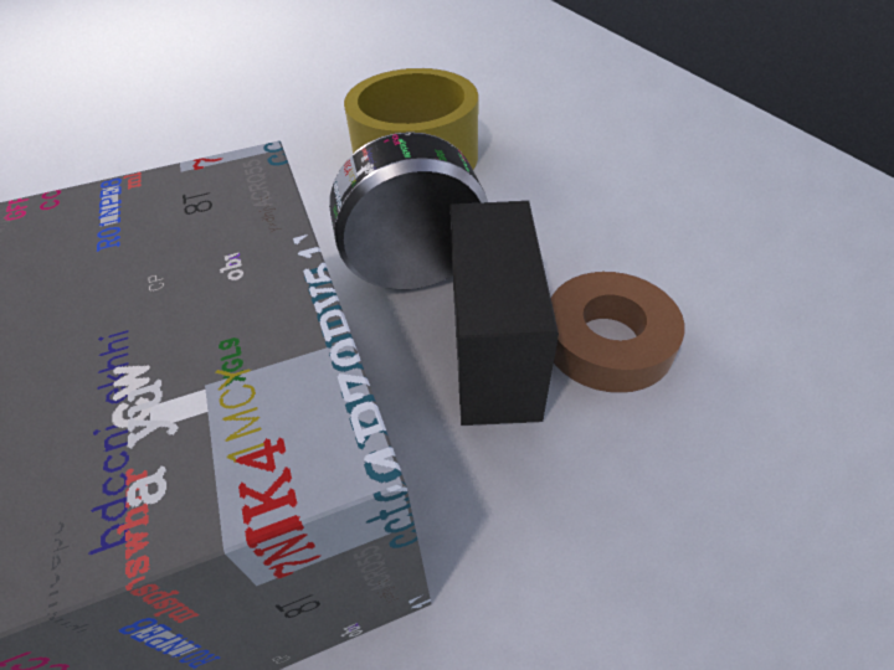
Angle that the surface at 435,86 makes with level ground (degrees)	90°
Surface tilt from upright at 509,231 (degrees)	90°
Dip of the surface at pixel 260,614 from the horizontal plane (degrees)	90°
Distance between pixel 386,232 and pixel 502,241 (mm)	68mm
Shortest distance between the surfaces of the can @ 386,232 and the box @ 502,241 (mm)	9mm
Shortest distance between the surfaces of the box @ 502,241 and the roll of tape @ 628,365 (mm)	8mm
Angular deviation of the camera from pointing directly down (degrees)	41°
